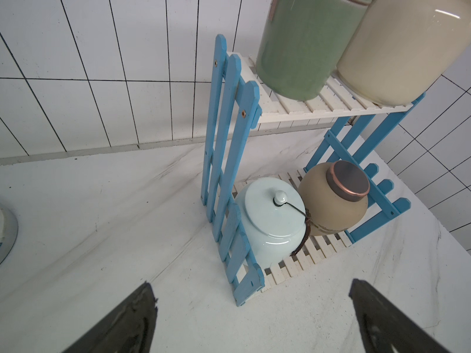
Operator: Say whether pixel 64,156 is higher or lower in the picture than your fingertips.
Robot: Higher.
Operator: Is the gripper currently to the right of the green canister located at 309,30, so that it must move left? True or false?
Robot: False.
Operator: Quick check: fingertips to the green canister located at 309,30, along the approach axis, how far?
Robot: 12.9 centimeters.
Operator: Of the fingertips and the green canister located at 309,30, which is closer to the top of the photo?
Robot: The green canister located at 309,30.
